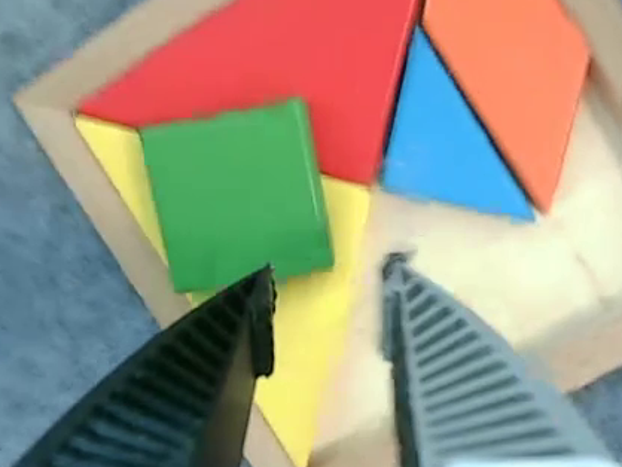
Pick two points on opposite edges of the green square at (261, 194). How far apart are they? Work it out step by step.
Physical size ≈ 3.5 cm
Edge pixels: (157, 216), (322, 182)
Size in the image = √((322 - 157)² + (216 - 182)²) = 168 px
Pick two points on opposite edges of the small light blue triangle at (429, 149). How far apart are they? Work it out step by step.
Physical size ≈ 2.3 cm
Edge pixels: (382, 179), (478, 120)
Size in the image = √((478 - 382)² + (179 - 120)²) = 113 px
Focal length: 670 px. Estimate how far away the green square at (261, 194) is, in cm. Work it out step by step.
Depth = focal length × physical size / size in the image = 670 × 3.5 / 168 = 14.0 cm
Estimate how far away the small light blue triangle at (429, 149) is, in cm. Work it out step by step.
Depth = focal length × physical size / size in the image = 670 × 2.3 / 113 = 13.6 cm
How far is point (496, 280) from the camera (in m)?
0.151
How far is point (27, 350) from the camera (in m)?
0.166
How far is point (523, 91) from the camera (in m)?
0.136
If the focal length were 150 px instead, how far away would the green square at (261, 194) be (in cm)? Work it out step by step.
Depth = focal length × physical size / size in the image = 150 × 3.5 / 168 = 3.1 cm
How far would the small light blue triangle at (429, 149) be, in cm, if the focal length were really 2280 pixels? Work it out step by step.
Depth = focal length × physical size / size in the image = 2280 × 2.3 / 113 = 46.4 cm
